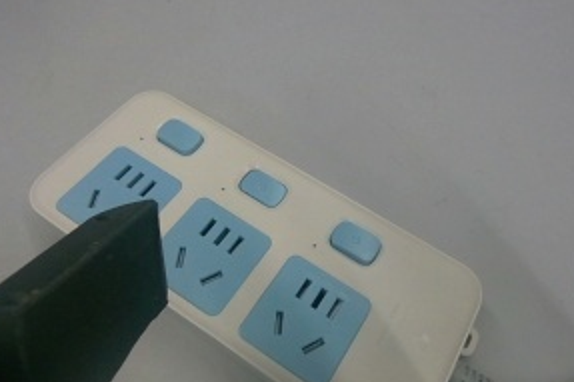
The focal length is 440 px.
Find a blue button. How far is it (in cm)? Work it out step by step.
Pixel: (357, 243)
Edges: (334, 230), (375, 255)
Apparent size = √((375 − 334)² + (255 − 230)²) = 48 px
Actual size ≈ 1.7 cm
Distance from the camera = focal length × actual size ÷ apparent size = 440 × 1.7 ÷ 48 = 15.6 cm
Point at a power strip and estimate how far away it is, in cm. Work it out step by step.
Pixel: (323, 293)
Edges: (70, 150), (448, 375)
Apparent size = √((448 − 70)² + (375 − 150)²) = 440 px
Actual size ≈ 16.3 cm
Distance from the camera = focal length × actual size ÷ apparent size = 440 × 16.3 ÷ 440 = 16.3 cm
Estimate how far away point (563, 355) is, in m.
0.175
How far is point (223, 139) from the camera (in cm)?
17.9
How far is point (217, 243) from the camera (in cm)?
15.6
